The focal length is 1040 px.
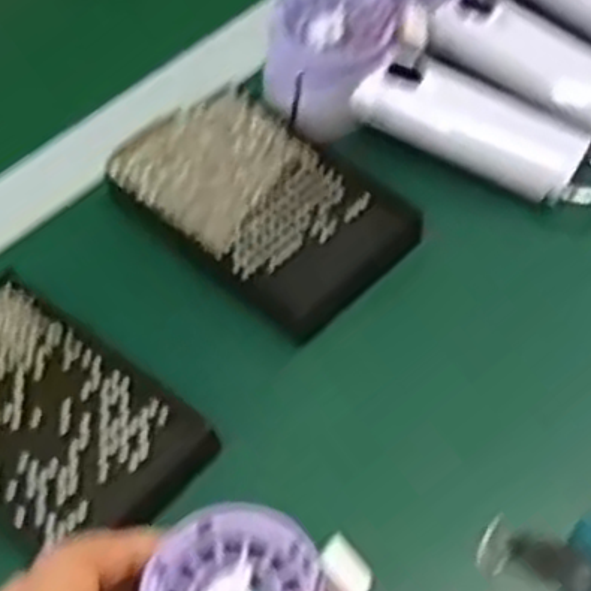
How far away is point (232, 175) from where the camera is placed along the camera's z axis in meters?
0.528

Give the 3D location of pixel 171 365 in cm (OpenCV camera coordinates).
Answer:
(-5.5, 3.1, 46.0)

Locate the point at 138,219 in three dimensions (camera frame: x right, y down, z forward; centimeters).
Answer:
(-7.7, -3.7, 51.8)

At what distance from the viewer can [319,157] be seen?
21.25 inches

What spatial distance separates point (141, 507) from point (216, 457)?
39mm

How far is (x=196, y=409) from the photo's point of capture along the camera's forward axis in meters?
0.451

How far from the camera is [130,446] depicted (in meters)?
0.444

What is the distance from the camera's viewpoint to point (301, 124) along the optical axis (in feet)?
1.820

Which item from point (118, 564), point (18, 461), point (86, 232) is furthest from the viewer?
point (86, 232)

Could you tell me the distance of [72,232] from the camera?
20.06 inches

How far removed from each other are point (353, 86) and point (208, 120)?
77 millimetres

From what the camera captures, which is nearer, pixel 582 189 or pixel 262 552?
pixel 262 552

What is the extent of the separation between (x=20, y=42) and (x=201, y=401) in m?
1.066

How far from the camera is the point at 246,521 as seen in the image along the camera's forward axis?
1.227 feet

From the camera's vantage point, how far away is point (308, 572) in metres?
0.361

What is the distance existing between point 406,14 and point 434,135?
0.232 ft

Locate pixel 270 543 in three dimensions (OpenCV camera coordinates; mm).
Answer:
(-9, 90, 373)

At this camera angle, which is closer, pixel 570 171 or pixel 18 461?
pixel 18 461

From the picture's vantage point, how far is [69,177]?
2.183 ft

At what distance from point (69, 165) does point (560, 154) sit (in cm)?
31.3

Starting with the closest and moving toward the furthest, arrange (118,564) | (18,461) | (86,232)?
(118,564)
(18,461)
(86,232)

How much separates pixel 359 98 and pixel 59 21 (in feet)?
3.330
